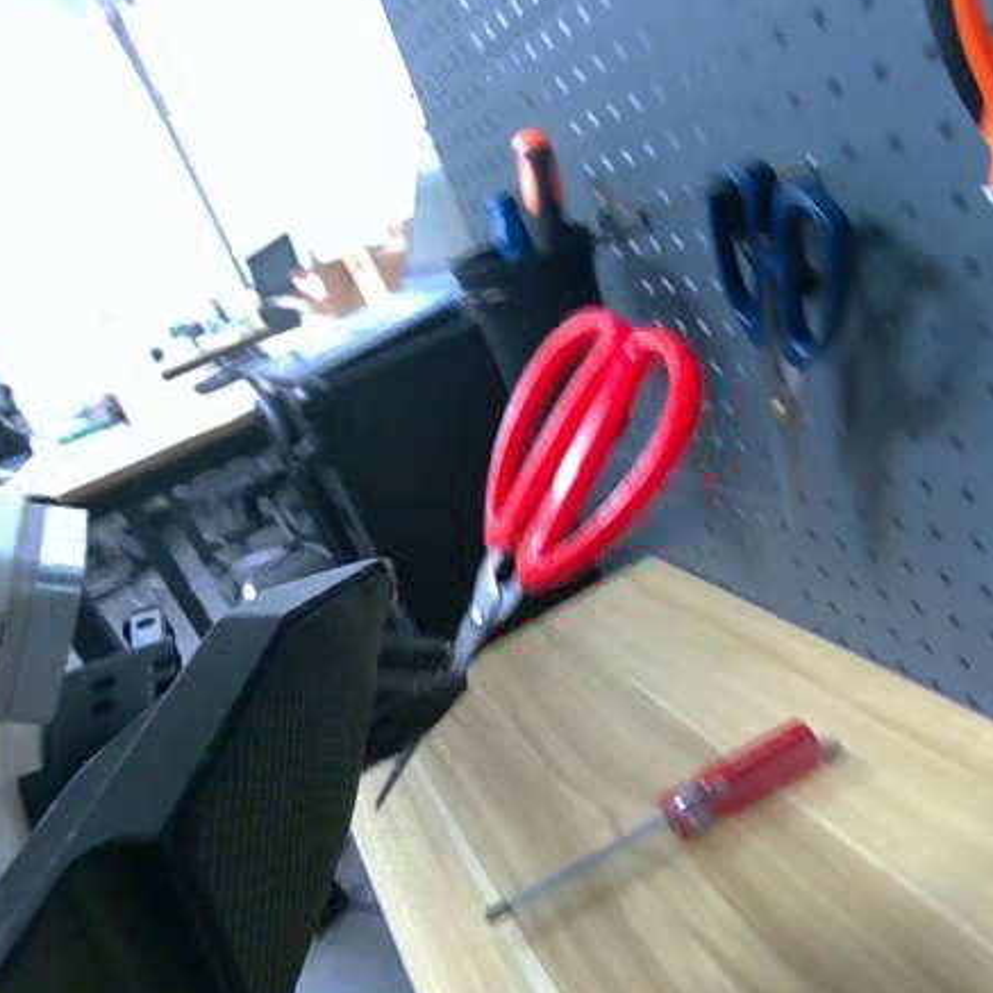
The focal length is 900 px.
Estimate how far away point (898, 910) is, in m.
0.35
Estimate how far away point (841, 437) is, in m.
0.42
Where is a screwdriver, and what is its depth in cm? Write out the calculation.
Location: (785, 753)
Endpoints: (491, 922), (814, 736)
Size in the image = sqrt((814 - 491)^2 + (922 - 736)^2) = 373 px
Actual size: about 17.9 cm
Depth = focal length * actual size / size in the image = 900 * 17.9 / 373 = 43.2 cm
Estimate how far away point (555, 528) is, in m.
0.26
